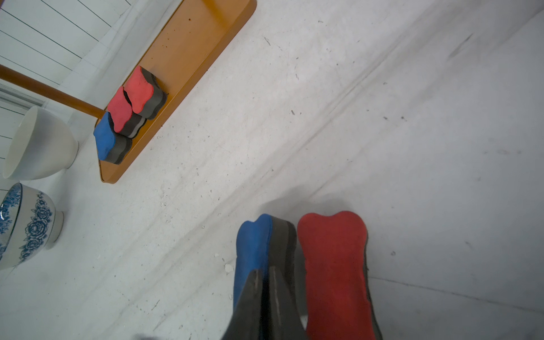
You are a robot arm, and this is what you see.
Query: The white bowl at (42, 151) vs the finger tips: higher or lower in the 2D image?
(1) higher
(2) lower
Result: 1
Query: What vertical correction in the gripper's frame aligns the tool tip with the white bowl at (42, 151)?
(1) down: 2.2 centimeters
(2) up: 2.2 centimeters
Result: 1
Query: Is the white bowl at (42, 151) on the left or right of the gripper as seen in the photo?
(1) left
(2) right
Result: 1
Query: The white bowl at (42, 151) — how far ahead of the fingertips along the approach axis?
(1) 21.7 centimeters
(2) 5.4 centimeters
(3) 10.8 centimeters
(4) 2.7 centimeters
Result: 1
